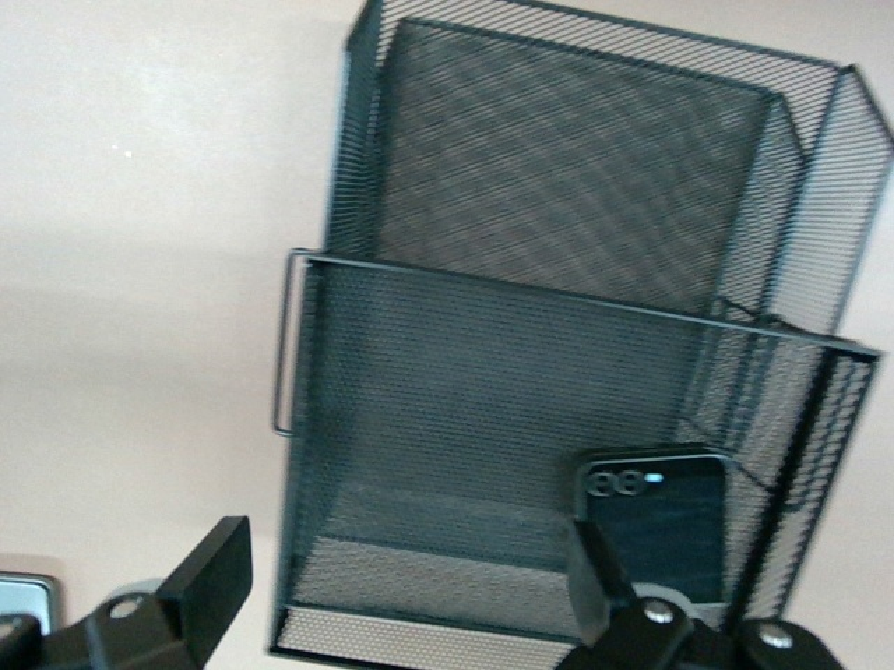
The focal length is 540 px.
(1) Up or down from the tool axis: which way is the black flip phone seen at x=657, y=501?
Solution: Down
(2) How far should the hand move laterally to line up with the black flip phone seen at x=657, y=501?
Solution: Right 109 mm
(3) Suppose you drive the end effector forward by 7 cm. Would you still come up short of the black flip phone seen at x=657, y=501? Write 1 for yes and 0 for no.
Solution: 1
